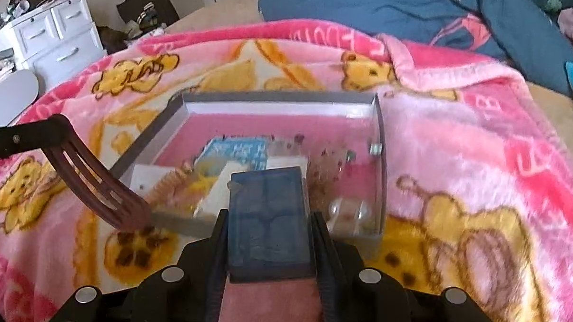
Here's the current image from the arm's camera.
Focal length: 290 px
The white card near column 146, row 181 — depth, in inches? It's roughly 12.9 inches from the lens.
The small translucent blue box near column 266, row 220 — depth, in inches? It's roughly 4.1 inches from the lens.
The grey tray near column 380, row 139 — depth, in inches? It's roughly 12.3 inches from the lens.
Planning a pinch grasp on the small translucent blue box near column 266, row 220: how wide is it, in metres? Probably around 0.030 metres.
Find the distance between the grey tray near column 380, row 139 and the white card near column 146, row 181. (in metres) Around 0.277 metres.
